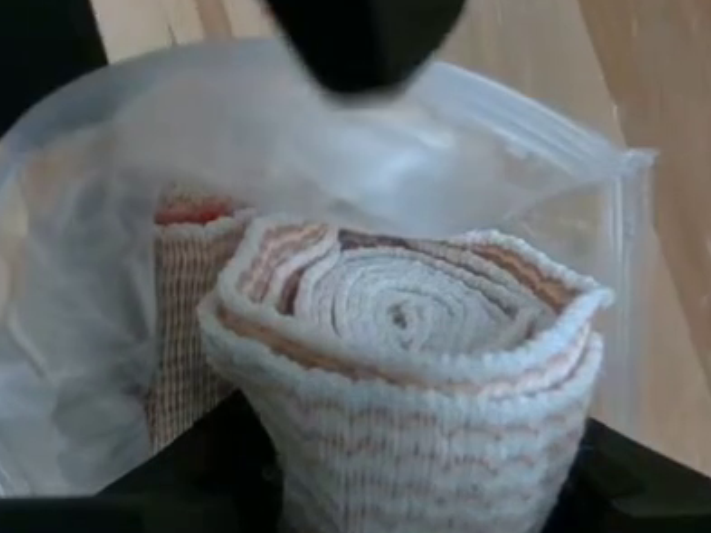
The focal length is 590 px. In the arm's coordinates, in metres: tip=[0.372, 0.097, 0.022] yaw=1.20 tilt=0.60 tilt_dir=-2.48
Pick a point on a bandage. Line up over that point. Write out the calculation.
Bandage: pixel (409, 400)
Going straight down, the gripper lands at: (437, 350)
Gap right in the image ≈ 0.023 m, after correcting for the viewing angle (in raw pixels, the point is left of the landing spot)
Gap up in the image ≈ 0.010 m, after correcting for the viewing angle (in raw pixels, the point is below the landing spot)
Image right, in the arm's axes = (cos(yaw), sin(yaw)) = (cos(1.20), sin(1.20)) = (0.362, 0.932)
Image up, in the arm's axes = (-sin(yaw), cos(yaw)) = (-0.932, 0.362)
Move = gap right · image right + gap up · image up = 0.023 · (0.362, 0.932) + 0.010 · (-0.932, 0.362) = (-0.001, 0.025) m
Target = tip + move = (0.372, 0.097) + (-0.001, 0.025) = (0.371, 0.122) m
Length of the move = √((-0.001)² + 0.025²) = 0.025 m
Already lined up (within 0.02 m)? 0.025 ≥ 0.02, so no
